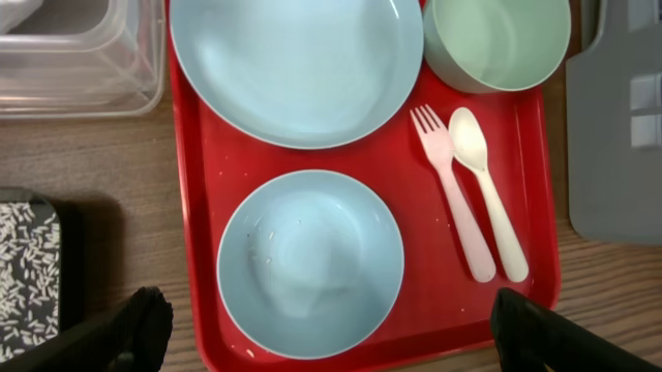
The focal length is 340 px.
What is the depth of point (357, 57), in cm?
27.1
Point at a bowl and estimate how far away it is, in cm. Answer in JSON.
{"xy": [311, 262], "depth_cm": 25.5}
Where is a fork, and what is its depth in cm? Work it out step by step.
Location: (430, 128)
Edge pixels: (423, 107), (489, 280)
Size in pixels = √((489 − 423)² + (280 − 107)²) = 185 px
Real size ≈ 15.6 cm
Distance = focal length × real size ÷ size in pixels = 340 × 15.6 ÷ 185 = 28.7 cm
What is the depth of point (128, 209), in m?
0.235
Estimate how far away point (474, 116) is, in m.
0.280
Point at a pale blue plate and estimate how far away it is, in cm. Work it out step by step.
Location: (302, 66)
Edge pixels: (186, 74), (417, 74)
Size in pixels = 417 − 186 = 231 px
Real size ≈ 17.0 cm
Distance = focal length × real size ÷ size in pixels = 340 × 17.0 ÷ 231 = 25.0 cm
